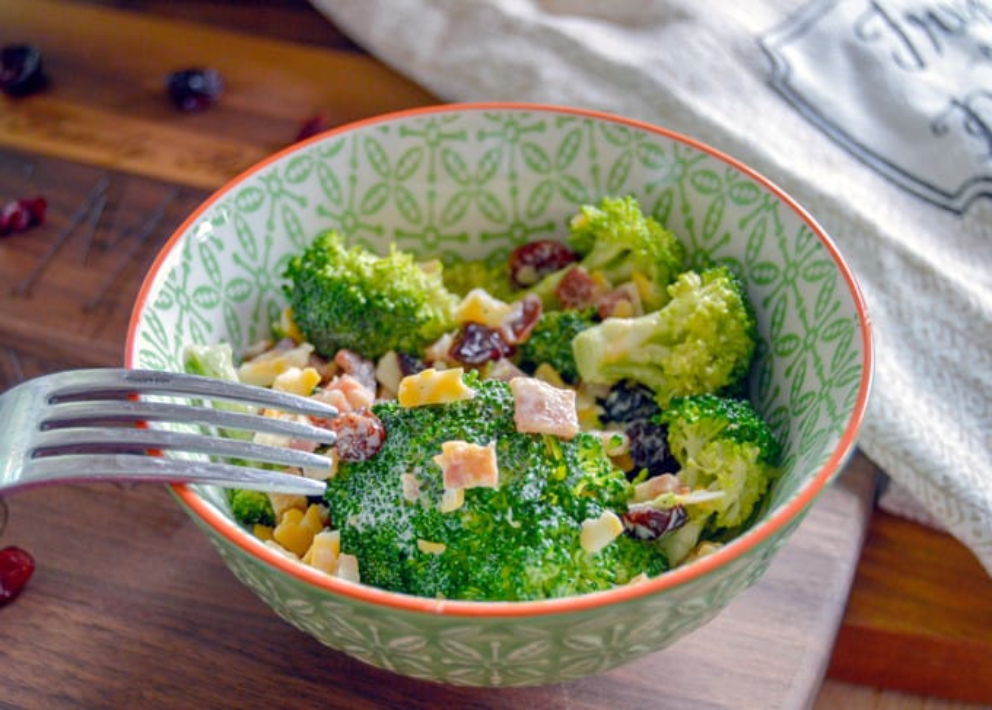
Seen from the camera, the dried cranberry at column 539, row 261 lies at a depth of 13.8 in.
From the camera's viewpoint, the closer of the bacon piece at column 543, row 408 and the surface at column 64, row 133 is the bacon piece at column 543, row 408.
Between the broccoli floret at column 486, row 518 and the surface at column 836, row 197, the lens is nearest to the broccoli floret at column 486, row 518.
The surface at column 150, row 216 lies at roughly 16.2 in from the camera.
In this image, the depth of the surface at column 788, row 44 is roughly 15.9 in.
